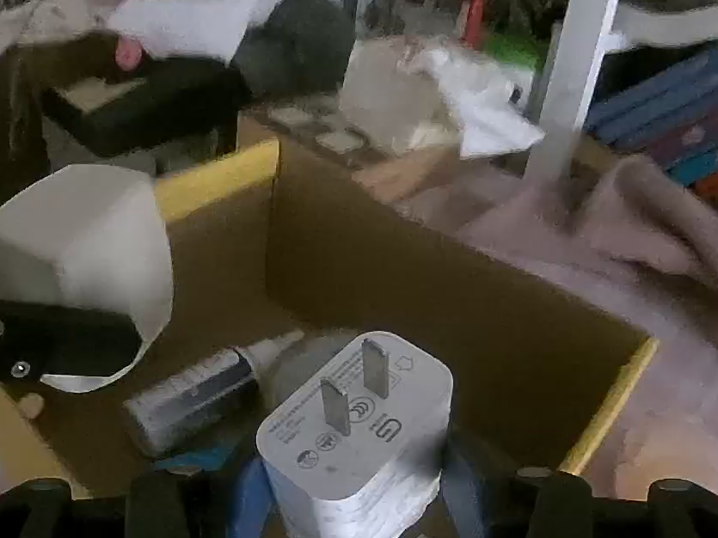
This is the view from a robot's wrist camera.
Let's figure out how wide the small bottle seen at (207, 392) is. Roughly is fine.
Approx. 3 cm
Looking at the charger, how wide is it? Roughly is fine.
Approx. 5 cm
Report the depth value at the charger. Roughly is fine.
Approx. 12 cm
Depth estimate for the small bottle seen at (207, 392), please. Roughly is fine.
Approx. 33 cm
From this vantage point, how far off is the box seen at (279, 244)? Roughly is fine.
Approx. 41 cm
Kindly provide the distance between the charger seen at (351, 449) and the box seen at (279, 244). Roughly is fine.
Approx. 30 cm
